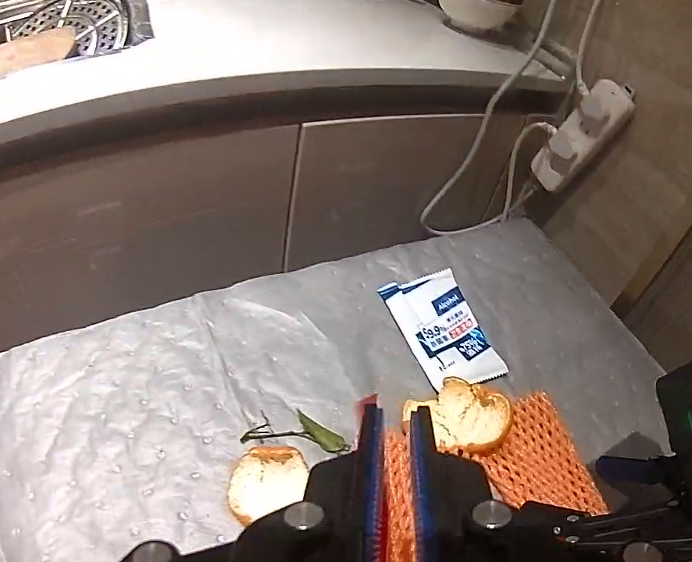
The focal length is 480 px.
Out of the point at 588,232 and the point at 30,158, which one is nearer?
the point at 30,158

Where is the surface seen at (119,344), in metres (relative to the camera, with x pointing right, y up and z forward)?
(-0.177, -0.047, 0.343)

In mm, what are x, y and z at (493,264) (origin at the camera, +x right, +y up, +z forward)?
(150, 17, 476)

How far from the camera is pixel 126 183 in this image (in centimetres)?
37.4

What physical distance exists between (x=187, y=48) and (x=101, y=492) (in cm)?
36.4

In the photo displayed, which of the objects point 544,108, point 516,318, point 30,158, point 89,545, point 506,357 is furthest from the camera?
point 544,108

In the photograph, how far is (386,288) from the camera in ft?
1.384

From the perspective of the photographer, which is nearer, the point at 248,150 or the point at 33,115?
the point at 33,115

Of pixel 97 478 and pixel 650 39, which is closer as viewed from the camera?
pixel 97 478

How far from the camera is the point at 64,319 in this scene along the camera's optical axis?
435mm

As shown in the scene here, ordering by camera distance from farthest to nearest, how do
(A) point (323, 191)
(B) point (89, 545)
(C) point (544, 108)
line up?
(C) point (544, 108)
(A) point (323, 191)
(B) point (89, 545)

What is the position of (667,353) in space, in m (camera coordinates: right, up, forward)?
(0.364, -0.078, 0.454)

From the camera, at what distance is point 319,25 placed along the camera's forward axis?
47.7 centimetres

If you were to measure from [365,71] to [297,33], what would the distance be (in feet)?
0.340

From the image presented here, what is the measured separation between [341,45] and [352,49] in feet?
0.044

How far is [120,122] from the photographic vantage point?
334mm

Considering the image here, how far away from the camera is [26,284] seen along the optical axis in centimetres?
38.5

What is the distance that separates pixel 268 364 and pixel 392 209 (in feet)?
0.900

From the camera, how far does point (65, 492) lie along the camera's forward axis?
0.256 meters

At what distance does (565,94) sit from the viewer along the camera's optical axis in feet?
1.750

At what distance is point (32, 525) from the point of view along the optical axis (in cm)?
23.4

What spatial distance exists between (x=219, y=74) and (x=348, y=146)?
0.512ft

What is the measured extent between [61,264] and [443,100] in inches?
16.17
